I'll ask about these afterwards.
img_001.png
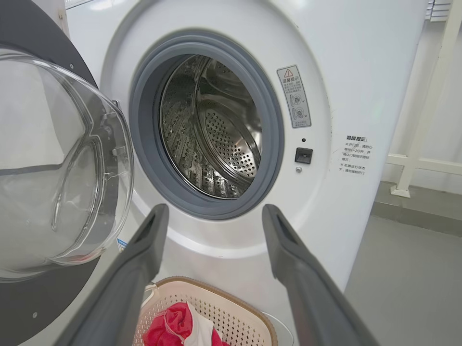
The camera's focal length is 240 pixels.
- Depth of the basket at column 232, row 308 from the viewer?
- Looks like 48.6cm.
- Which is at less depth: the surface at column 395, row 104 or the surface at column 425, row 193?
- The surface at column 395, row 104 is closer to the camera.
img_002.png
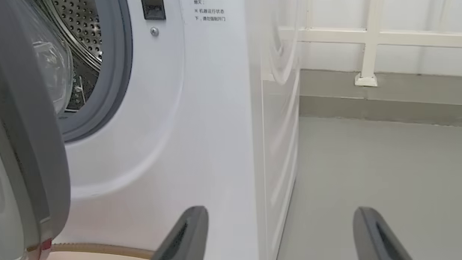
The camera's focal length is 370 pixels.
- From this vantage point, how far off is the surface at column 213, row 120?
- It's about 38.9cm away.
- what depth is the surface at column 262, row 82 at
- Approximately 40.1cm.
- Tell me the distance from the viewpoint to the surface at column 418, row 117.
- I'd say 108.4cm.
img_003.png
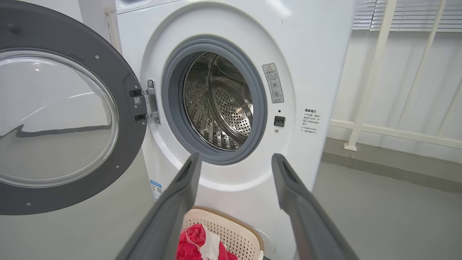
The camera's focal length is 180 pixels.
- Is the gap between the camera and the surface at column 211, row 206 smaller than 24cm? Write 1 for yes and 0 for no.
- 0
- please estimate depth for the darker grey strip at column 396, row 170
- 95.2cm from the camera.
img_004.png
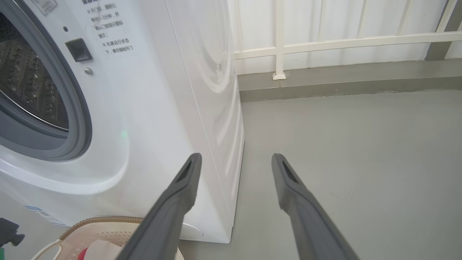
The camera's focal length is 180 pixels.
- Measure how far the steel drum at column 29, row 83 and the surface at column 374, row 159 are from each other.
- Looks like 83.8cm.
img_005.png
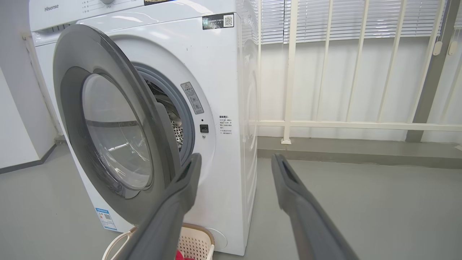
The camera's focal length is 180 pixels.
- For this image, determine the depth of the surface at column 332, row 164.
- Looks like 110.7cm.
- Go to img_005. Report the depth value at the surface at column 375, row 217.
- It's 68.9cm away.
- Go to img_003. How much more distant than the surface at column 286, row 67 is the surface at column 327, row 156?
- 72.0cm more distance.
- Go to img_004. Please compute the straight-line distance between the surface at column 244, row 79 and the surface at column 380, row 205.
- Roughly 83.5cm in a straight line.
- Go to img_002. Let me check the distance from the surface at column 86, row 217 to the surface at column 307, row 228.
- I'd say 40.5cm.
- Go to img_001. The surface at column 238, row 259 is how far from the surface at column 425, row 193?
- Approximately 104.9cm.
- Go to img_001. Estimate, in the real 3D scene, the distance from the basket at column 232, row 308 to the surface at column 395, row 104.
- Looks like 44.9cm.
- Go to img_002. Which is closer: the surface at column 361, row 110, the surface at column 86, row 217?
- Should be the surface at column 86, row 217.
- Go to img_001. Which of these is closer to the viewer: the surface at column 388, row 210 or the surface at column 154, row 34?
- The surface at column 154, row 34.
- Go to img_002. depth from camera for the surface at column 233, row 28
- Approximately 33.6cm.
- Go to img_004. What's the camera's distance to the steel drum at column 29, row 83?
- About 26.7cm from the camera.
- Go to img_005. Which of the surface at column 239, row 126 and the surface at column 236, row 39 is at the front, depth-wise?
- The nearer one is the surface at column 236, row 39.
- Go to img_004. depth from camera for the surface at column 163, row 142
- The camera is 21.7cm from the surface at column 163, row 142.
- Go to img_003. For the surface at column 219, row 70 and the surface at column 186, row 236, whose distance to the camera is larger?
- The farther one is the surface at column 219, row 70.
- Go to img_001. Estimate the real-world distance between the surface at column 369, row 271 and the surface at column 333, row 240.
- Roughly 54.4cm in a straight line.
